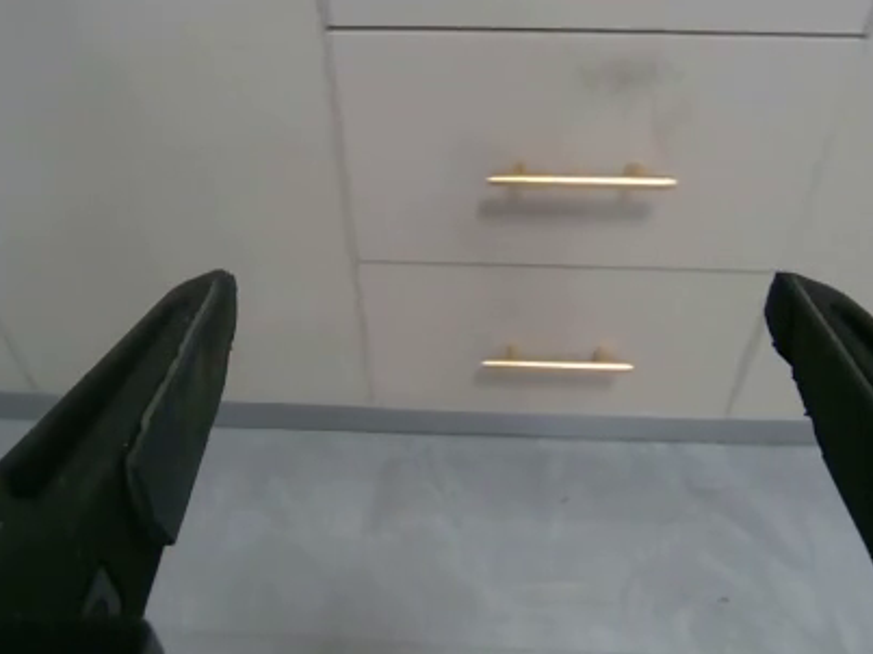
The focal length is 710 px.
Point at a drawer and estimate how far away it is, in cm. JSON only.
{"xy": [709, 109], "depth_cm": 57.7}
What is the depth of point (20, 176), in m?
0.645
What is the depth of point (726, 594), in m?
0.782
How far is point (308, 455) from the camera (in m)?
0.884
